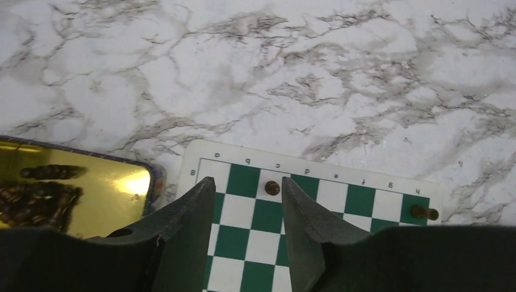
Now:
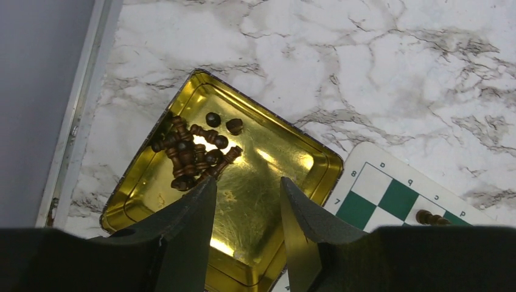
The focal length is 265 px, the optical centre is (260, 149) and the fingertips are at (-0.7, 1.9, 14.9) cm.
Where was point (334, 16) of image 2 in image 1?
[128, 40]
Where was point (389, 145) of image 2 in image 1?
[218, 135]
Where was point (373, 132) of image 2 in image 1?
[199, 129]
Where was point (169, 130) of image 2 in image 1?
out of view
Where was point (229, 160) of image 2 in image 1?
[64, 204]
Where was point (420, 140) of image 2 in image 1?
[245, 120]
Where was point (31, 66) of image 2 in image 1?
out of view
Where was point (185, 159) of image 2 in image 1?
[19, 218]
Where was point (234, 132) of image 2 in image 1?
[63, 177]
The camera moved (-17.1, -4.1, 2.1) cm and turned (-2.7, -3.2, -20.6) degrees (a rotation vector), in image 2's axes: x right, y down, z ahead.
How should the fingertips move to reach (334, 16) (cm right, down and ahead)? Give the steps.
Match in image 1: (128, 40)
Lens distortion: small
With the camera's turn undone = (128, 40) rotated by (2.7, 3.2, 20.6) degrees = (191, -9)
Disparity in x = 191 - 334 = -143 px
Pixels from centre = 191 - 260 = -69 px
Depth = (focal length · move right - pixels from centre · move ahead) / disparity = (265 · (-17.1) - (-69) · 2.1) / (-143) = (-4531.5 - (-144.9)) / (-143) = -4386.6 / (-143) = 30.7 cm
Right of the camera ≈ 8.6 cm
Down from the camera ≈ -15.6 cm
From the fingertips = (right, down, depth) - fingertips = (8.6, -15.6, 30.7) - (-0.7, 1.9, 14.9) = (9.3, -17.5, 15.8) cm
Is that point where the fingertips would close? no
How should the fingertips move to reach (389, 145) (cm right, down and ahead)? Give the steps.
Match in image 1: (218, 135)
Lens distortion: small
With the camera's turn undone = (218, 135) rotated by (2.7, 3.2, 20.6) degrees = (242, 112)
Disparity in x = 242 - 389 = -147 px
Pixels from centre = 242 - 260 = -18 px
Depth = (focal length · move right - pixels from centre · move ahead) / disparity = (265 · (-17.1) - (-18) · 2.1) / (-147) = (-4531.5 - (-37.8)) / (-147) = -4493.7 / (-147) = 30.6 cm
Right of the camera ≈ 15.0 cm
Down from the camera ≈ -0.5 cm
From the fingertips = (right, down, depth) - fingertips = (15.0, -0.5, 30.6) - (-0.7, 1.9, 14.9) = (15.7, -2.4, 15.7) cm
Is that point where the fingertips would close? no
